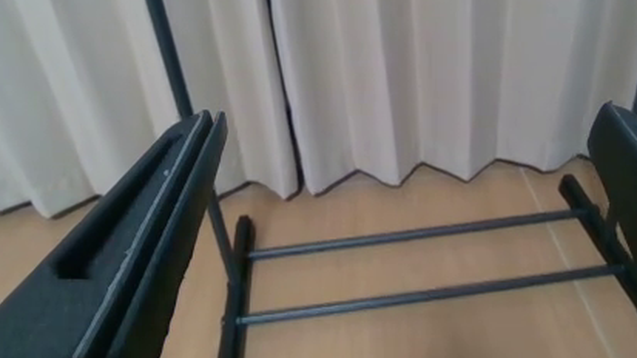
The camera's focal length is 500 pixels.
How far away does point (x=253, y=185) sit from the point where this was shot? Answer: 129.1 centimeters.
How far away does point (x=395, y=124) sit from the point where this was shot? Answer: 109.7 centimeters.
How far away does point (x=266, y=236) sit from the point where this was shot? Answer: 115.4 centimeters.
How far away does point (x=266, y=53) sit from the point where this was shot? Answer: 100.4 centimeters.
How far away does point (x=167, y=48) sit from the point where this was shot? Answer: 72.6 centimeters.
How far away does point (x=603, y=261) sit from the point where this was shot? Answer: 95.5 centimeters.
